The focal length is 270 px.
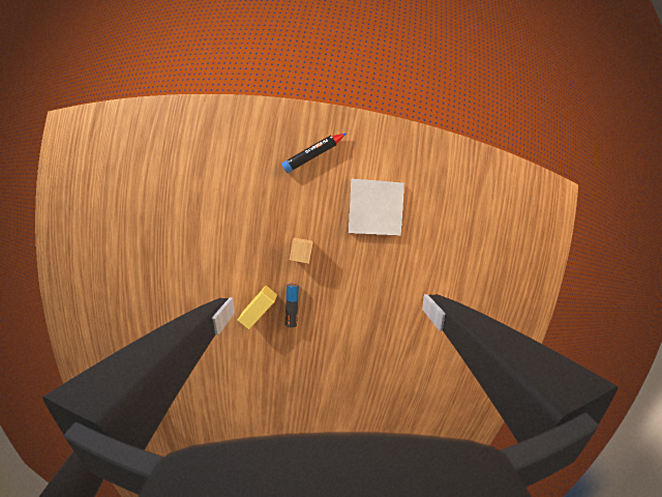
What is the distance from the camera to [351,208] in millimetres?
382

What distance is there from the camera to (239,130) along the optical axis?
0.36 metres

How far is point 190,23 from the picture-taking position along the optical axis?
81.3 centimetres

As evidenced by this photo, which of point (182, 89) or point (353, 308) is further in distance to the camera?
point (182, 89)

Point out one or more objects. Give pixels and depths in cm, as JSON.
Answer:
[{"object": "block", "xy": [258, 308], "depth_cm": 37.4}, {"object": "tile", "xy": [375, 207], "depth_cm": 38.3}, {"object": "battery", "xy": [292, 304], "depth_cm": 39.2}, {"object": "cube", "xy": [301, 250], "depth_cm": 37.0}, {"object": "marker", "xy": [311, 152], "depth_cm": 35.9}]

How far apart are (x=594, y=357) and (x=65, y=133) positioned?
2894mm

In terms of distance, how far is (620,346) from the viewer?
130.6 cm

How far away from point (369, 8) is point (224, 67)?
66.2cm

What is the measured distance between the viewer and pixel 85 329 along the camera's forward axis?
0.40 meters

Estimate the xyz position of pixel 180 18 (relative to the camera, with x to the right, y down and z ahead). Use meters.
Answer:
(-0.683, -1.045, 0.801)

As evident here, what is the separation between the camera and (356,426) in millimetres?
463

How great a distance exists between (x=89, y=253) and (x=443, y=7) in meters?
1.57

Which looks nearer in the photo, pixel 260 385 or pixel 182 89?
pixel 260 385

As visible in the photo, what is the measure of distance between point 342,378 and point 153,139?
511 mm

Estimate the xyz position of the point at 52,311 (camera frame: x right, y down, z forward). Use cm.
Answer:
(-64.5, 14.5, 38.8)

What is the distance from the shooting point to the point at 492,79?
36.57 inches

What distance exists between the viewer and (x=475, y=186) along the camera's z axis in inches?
15.59

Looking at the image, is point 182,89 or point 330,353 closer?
point 330,353
